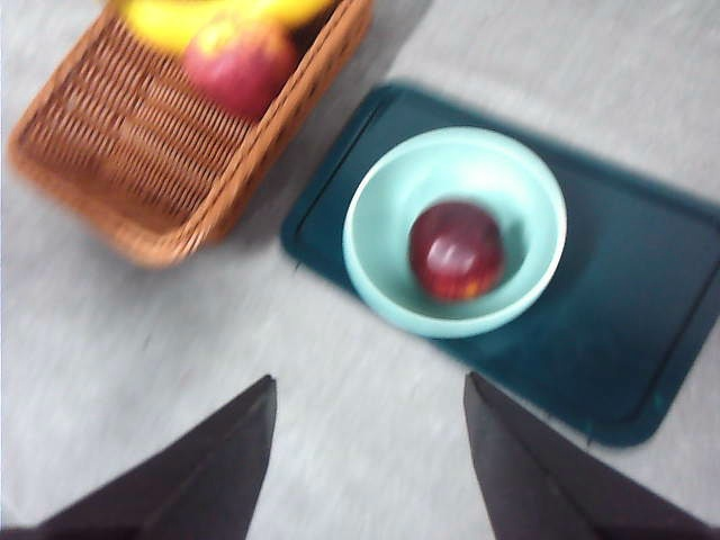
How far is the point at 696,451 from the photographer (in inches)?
10.94

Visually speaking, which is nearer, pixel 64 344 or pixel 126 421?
pixel 126 421

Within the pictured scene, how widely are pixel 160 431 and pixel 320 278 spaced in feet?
0.494

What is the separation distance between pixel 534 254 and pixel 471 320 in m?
0.060

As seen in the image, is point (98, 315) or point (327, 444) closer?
point (327, 444)

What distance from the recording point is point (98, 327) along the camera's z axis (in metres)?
0.382

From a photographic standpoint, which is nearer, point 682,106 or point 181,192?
point 682,106

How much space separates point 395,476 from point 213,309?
171mm

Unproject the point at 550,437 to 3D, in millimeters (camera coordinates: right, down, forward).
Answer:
(32, 30, 90)

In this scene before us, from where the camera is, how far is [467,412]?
0.385 ft

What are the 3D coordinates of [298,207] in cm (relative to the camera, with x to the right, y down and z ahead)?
(-5.1, -4.5, 37.1)

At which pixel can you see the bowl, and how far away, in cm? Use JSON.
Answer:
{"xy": [383, 225], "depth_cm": 32.1}

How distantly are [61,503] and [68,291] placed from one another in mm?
153

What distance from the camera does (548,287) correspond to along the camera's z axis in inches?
12.55

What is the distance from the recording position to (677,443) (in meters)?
0.281

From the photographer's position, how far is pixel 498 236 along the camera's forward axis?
0.289 m

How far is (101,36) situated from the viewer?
389 mm

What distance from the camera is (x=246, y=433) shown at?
99mm

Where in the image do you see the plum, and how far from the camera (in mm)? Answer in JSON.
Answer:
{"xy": [453, 251], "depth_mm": 281}
